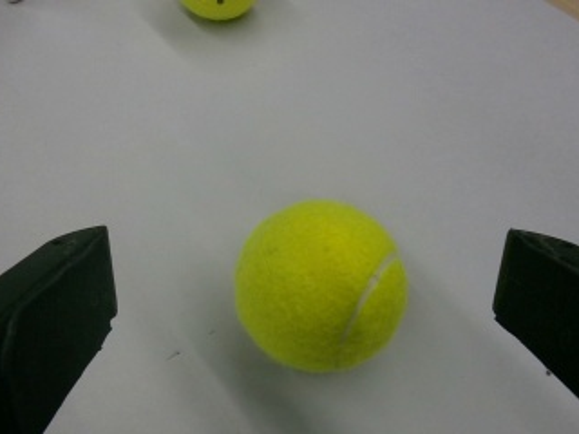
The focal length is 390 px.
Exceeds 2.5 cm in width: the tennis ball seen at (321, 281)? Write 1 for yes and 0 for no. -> 1
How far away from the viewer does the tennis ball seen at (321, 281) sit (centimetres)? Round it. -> 12 cm
